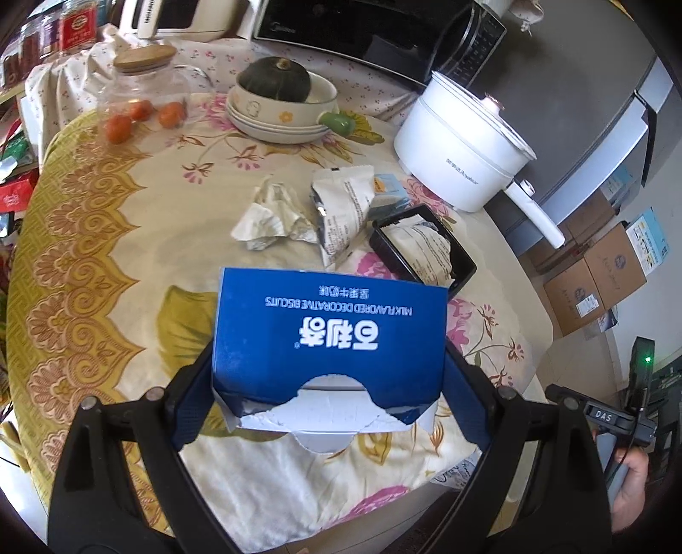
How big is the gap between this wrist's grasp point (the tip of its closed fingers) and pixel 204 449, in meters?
0.13

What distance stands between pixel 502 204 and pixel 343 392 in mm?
673

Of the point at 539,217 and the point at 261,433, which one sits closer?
the point at 261,433

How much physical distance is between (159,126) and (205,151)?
0.10 m

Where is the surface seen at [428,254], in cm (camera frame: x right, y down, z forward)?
(10.8, -1.6, 27.1)

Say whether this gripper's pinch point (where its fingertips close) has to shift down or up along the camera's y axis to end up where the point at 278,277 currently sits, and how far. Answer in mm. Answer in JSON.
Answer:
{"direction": "up", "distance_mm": 31}

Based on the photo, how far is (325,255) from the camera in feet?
0.82

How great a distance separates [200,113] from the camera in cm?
31.6

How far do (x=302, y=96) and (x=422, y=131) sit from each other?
0.633ft

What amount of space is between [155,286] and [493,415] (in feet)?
0.77

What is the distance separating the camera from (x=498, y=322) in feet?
1.03

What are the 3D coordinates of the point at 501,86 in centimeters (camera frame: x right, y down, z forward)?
(46.6, -49.4, 46.4)

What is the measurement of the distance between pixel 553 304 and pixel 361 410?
149.1cm

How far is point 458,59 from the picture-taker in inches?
13.81

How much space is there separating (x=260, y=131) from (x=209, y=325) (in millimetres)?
250

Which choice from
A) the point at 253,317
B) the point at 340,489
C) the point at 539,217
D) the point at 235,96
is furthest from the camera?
the point at 539,217

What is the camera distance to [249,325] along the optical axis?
0.09 metres

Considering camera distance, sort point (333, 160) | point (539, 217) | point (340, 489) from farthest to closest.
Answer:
point (539, 217) → point (333, 160) → point (340, 489)

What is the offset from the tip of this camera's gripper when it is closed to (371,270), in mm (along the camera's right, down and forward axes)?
(45, -32, 145)

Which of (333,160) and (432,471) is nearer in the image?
(432,471)

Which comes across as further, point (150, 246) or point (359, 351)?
point (150, 246)

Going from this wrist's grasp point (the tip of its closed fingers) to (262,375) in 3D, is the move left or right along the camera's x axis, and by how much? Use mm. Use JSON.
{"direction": "left", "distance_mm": 24}

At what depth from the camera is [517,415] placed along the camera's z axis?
55 mm

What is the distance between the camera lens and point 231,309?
91mm

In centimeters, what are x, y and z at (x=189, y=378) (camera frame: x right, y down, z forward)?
(-5.0, 3.9, 7.8)

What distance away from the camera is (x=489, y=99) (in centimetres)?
31.4

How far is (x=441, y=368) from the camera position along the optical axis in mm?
94
